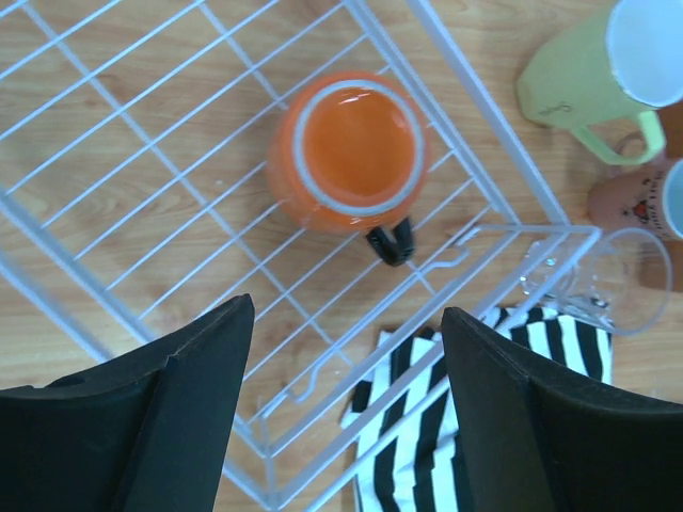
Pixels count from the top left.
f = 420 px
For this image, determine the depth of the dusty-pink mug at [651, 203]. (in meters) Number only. 0.33
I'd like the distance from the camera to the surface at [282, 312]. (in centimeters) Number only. 34
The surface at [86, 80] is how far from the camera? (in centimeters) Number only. 29
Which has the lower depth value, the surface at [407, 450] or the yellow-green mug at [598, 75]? yellow-green mug at [598, 75]
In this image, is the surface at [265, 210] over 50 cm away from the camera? no
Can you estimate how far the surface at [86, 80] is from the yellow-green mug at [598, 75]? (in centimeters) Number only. 36
